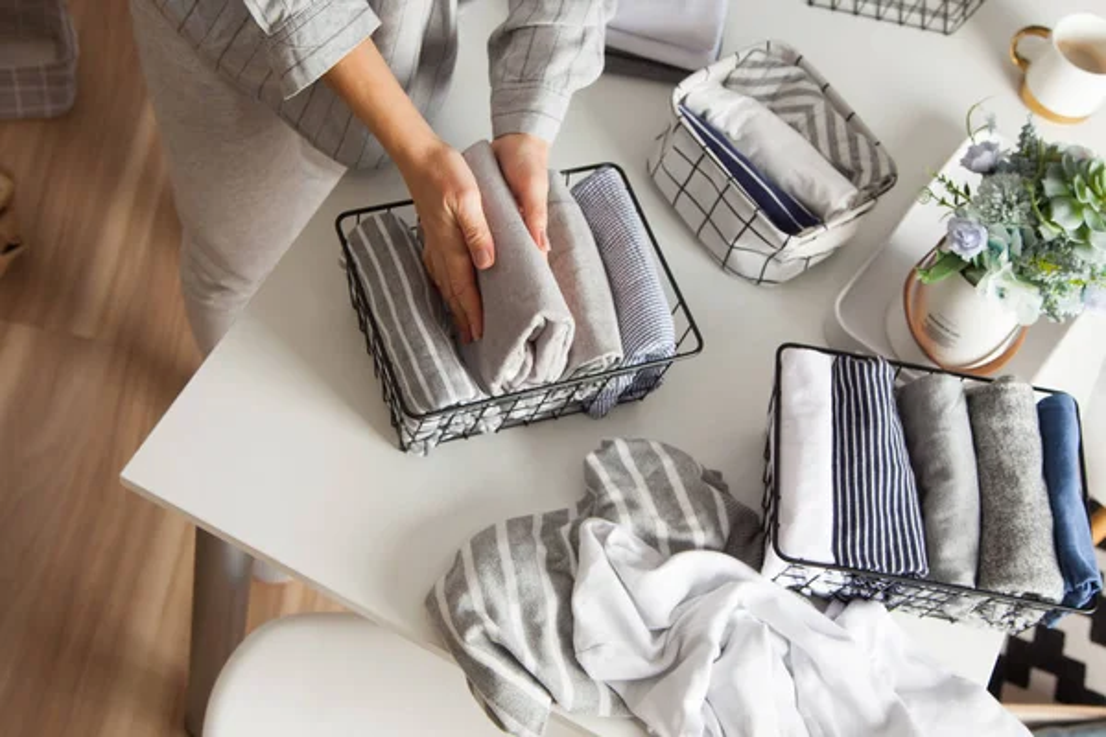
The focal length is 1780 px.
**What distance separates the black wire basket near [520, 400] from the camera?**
The depth is 1.50 meters.

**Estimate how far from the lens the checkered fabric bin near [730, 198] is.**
1.62 meters or so.

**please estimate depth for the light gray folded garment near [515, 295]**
Around 1.44 meters.

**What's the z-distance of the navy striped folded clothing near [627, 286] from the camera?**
It's about 1.52 meters away.

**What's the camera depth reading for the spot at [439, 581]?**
About 1.44 meters from the camera.

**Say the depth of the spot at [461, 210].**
About 1.49 meters from the camera.

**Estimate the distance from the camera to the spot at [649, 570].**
About 1.44 meters from the camera.

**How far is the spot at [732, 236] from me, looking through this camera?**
Around 1.63 meters.

